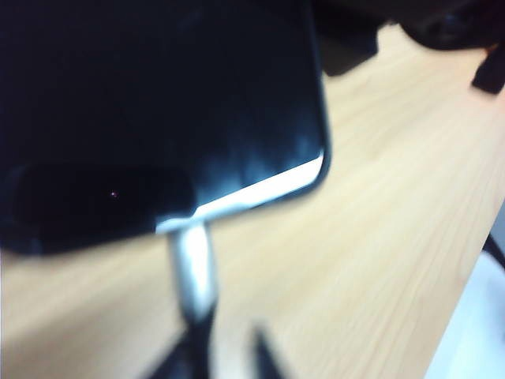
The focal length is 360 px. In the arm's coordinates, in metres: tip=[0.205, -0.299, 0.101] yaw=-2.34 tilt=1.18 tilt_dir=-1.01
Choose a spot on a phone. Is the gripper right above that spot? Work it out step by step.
Phone: at (158, 116)
Spot straight below the gripper: (144, 369)
Error right in the image ≈ -0.036 m (as if seen from straight overhead; perspective puts the point's pixel right of the landing spot)
Error up in the image ≈ 0.030 m
Image right, in the arm's axes = (cos(yaw), sin(yaw)) = (cos(-2.34), sin(-2.34)) = (-0.696, -0.718)
Image up, in the arm's axes = (-sin(yaw), cos(yaw)) = (0.718, -0.696)
Move = error right · image right + error up · image up = -0.036 · (-0.696, -0.718) + 0.030 · (0.718, -0.696) = (0.047, 0.005) m
Target = tip + move = (0.205, -0.299) + (0.047, 0.005) = (0.252, -0.294) m
Distance to move = √(0.047² + 0.005²) = 0.047 m
Lined up (within 0.02 m)? 0.047 ≥ 0.02, so no
